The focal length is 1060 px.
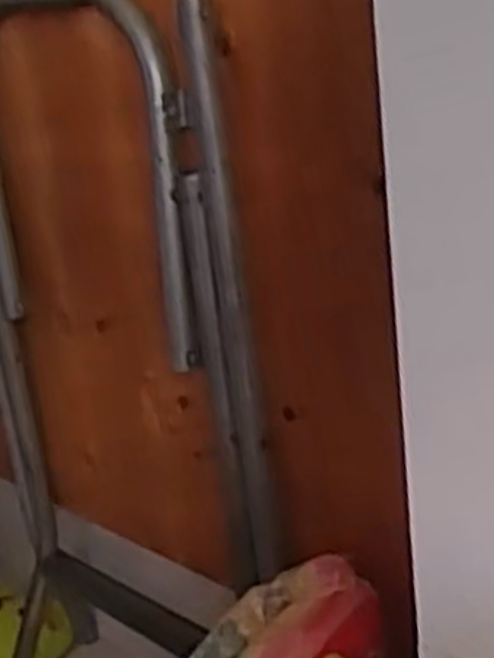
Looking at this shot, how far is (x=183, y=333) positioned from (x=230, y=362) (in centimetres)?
5.1

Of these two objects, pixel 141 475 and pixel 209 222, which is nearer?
pixel 209 222

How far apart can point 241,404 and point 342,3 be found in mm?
340

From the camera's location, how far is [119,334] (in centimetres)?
100.2

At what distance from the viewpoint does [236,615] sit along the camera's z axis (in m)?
0.889

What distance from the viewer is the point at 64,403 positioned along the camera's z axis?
1088 millimetres

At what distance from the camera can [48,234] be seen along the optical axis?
3.283 ft

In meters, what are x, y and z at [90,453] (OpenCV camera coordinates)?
(-0.161, 0.129, 1.086)

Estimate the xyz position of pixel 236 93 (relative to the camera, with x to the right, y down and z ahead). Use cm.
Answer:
(-0.8, -17.5, 78.4)

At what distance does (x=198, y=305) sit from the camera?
86.1 cm

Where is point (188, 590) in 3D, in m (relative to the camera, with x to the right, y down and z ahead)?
(-0.068, 0.302, 1.222)

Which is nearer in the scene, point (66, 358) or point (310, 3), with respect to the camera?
point (310, 3)

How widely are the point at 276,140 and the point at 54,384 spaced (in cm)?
43.3

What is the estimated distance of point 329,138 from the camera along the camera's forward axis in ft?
2.465

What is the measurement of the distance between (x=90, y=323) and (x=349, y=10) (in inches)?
17.77

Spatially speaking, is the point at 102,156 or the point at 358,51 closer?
the point at 358,51

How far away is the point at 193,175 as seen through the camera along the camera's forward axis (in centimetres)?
81.1

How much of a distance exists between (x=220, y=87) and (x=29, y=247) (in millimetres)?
327

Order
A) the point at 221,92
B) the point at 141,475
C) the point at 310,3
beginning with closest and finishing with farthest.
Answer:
the point at 310,3 → the point at 221,92 → the point at 141,475

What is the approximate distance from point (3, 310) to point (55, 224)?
141 millimetres

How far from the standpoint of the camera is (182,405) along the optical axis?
96.2 cm

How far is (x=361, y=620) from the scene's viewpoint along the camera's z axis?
2.682 ft

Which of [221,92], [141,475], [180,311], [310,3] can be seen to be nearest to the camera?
[310,3]
